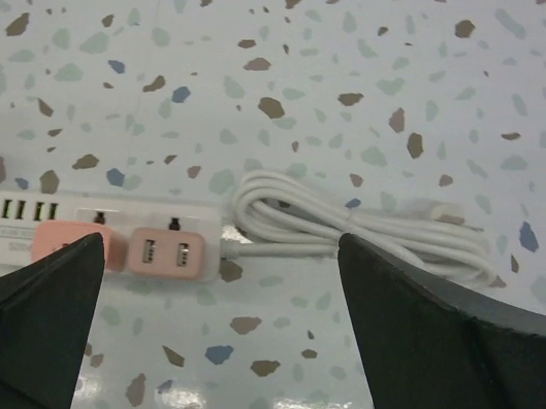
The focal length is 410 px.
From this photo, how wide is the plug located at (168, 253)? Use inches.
1.0 in
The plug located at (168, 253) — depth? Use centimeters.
22.1 cm
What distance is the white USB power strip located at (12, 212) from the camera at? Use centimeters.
26.9 cm
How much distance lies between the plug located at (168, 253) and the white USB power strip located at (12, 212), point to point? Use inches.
4.8 in
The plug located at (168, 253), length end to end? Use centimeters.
4.1 cm
